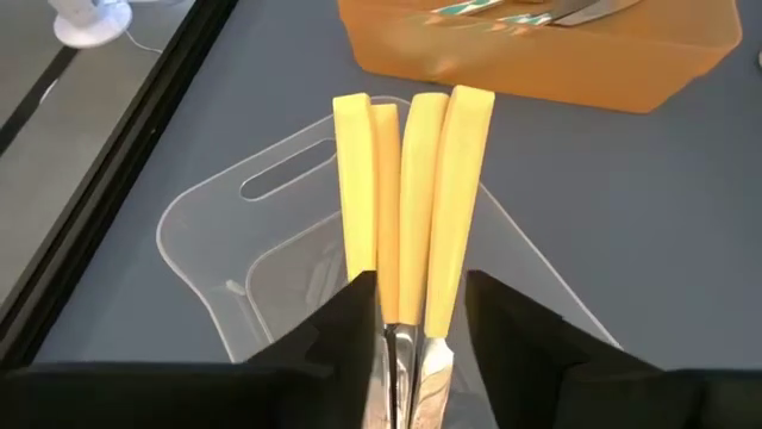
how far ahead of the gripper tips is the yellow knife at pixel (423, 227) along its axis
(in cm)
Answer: About 6.6 cm
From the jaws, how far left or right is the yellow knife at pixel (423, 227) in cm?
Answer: Right by 0.7 cm
